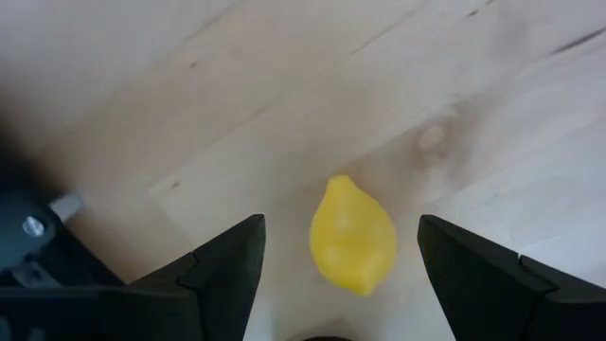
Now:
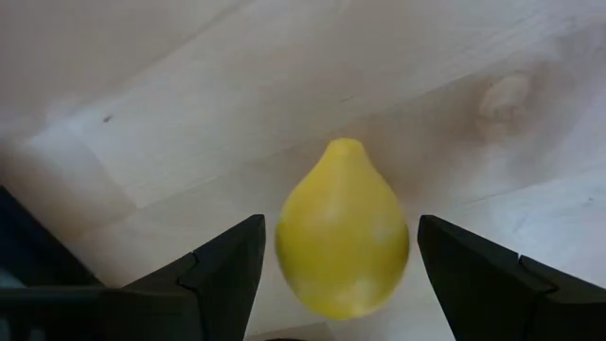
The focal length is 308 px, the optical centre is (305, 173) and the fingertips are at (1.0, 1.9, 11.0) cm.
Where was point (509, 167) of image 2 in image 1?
[445, 179]
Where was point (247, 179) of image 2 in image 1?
[277, 213]
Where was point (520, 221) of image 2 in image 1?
[460, 212]
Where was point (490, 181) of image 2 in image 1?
[436, 189]
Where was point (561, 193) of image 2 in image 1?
[480, 191]
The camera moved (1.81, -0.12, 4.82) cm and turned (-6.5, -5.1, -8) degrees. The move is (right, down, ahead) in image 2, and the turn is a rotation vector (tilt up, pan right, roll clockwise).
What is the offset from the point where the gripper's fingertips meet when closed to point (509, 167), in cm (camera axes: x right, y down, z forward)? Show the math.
Same point in image 1: (445, 179)
Lens distortion: small
Corrected for the turn = (445, 179) rotated by (6.5, 5.1, 8) degrees = (480, 166)
Shift in x = 480 - 509 = -29 px
Pixels from centre = 480 - 305 = 175 px
Depth = (focal length × move right - pixels from centre × move ahead) / shift = (308 × 1.81 - 175 × 4.82) / (-29) = (557.48 - 843.5) / (-29) = -286.02 / (-29) = 9.9 cm
Right of the camera = (x - centre x) × depth / focal length = (509 - 305) × 9.9 / 308 = 6.6 cm
Down from the camera = (y - centre y) × depth / focal length = (167 - 173) × 9.9 / 308 = -0.2 cm
Offset = (right, down, depth) - fingertips = (6.6, -0.2, 9.9) - (1.0, 1.9, 11.0) = (5.6, -2.1, -1.1) cm
Between the fingers? no
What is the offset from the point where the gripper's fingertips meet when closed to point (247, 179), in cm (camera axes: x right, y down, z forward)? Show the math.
Same point in image 1: (277, 213)
Lens distortion: small
Corrected for the turn = (277, 213) rotated by (6.5, 5.1, 8) degrees = (302, 175)
Shift in x = 302 - 247 = 55 px
Pixels from centre = 302 - 305 = -3 px
Depth = (focal length × move right - pixels from centre × move ahead) / shift = (308 × 1.81 - (-3) × 4.82) / 55 = (557.48 - (-14.46)) / 55 = 571.94 / 55 = 10.4 cm
Right of the camera = (x - centre x) × depth / focal length = (247 - 305) × 10.4 / 308 = -2.0 cm
Down from the camera = (y - centre y) × depth / focal length = (179 - 173) × 10.4 / 308 = 0.2 cm
Offset = (right, down, depth) - fingertips = (-2.0, 0.2, 10.4) - (1.0, 1.9, 11.0) = (-3.0, -1.7, -0.6) cm
Between the fingers? no
